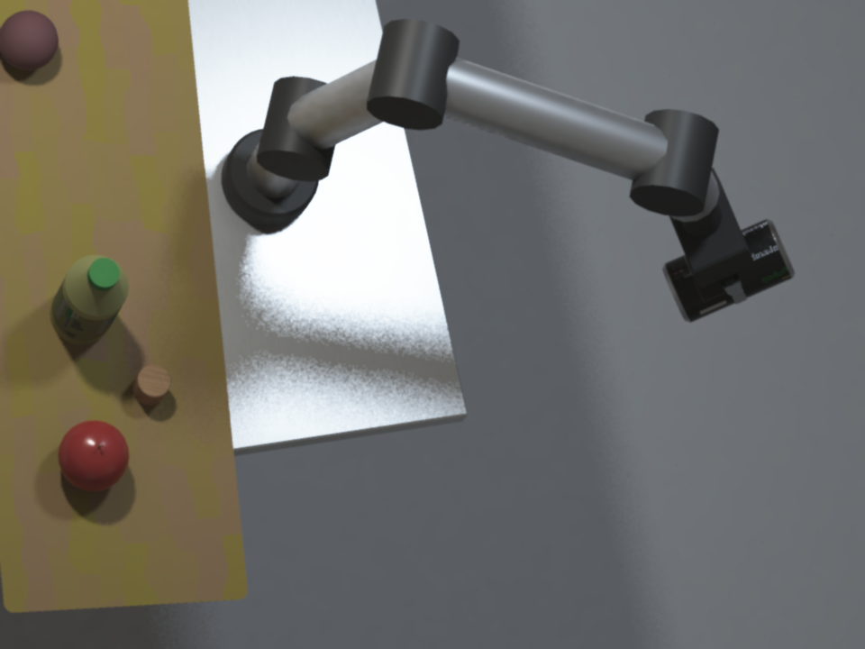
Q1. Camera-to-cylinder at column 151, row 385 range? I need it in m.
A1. The depth is 3.90 m.

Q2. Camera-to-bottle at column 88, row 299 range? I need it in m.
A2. The depth is 3.83 m.

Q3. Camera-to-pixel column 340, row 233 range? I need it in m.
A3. The depth is 4.03 m.

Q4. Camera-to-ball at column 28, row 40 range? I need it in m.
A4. The depth is 3.95 m.

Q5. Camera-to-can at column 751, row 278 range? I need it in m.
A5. The depth is 3.97 m.

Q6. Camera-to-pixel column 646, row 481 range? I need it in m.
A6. The depth is 4.92 m.

